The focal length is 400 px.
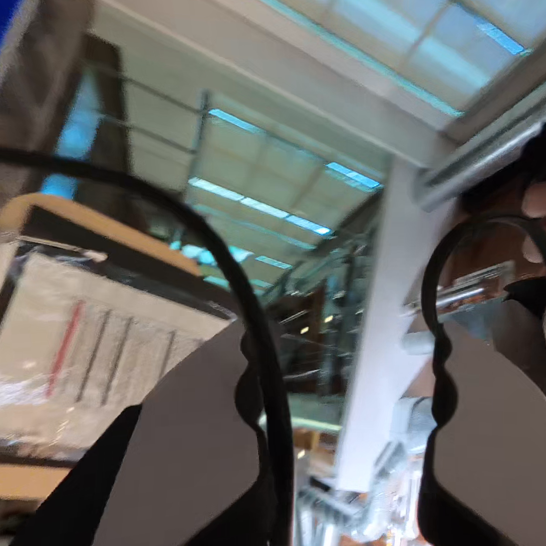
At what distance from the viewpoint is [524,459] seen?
0.064 m

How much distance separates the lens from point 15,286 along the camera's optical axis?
1.668ft

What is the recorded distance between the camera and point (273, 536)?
86mm

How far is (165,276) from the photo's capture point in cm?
60.6

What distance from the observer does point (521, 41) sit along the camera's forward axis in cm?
292.3

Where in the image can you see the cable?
[215, 243]

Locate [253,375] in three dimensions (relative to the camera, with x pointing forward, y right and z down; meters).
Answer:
(0.106, -0.004, 0.028)

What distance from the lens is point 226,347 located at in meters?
0.114

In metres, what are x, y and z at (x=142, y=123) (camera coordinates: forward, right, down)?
(4.966, -1.263, -1.467)

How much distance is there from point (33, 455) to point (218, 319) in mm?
271

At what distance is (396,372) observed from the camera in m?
3.118

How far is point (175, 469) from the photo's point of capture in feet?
0.246
